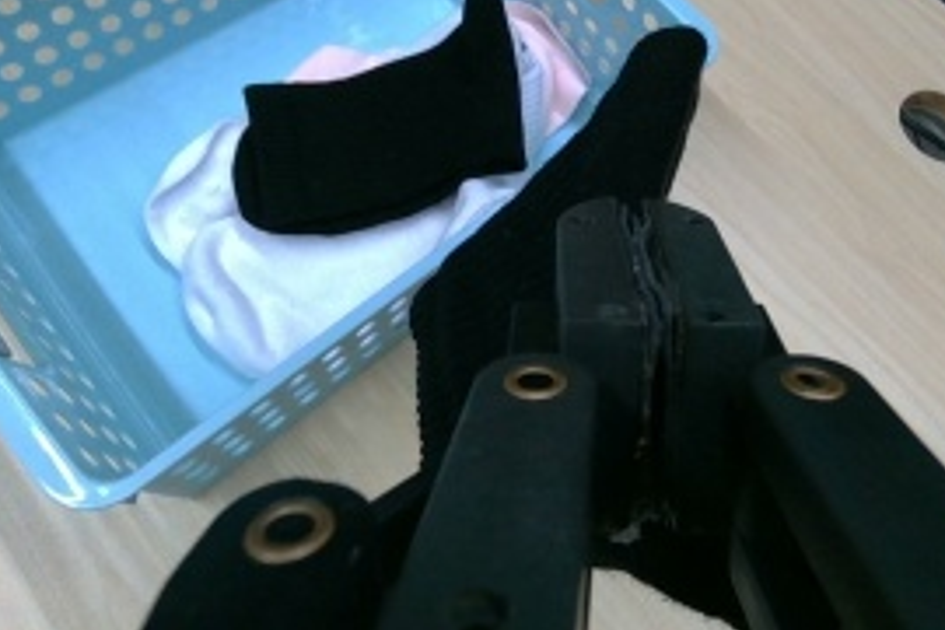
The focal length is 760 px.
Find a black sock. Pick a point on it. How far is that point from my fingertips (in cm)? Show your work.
Where the fingertips would meet: pixel (622, 257), depth: about 11.2 cm
Black sock: pixel (365, 145), depth: about 34.2 cm
Forward = object depth - fingertip depth = 34.2 - 11.2 = 23.0 cm
Right of the fingertips: about -9.7 cm
Down from the fingertips: about -3.7 cm
Distance = sqrt(forward^2 + right^2 + down^2) = sqrt(23.0^2 + (-9.7)^2 + (-3.7)^2) = 25.2 cm
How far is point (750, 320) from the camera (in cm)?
7.8
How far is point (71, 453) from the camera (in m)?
0.230
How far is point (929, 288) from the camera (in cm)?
38.7
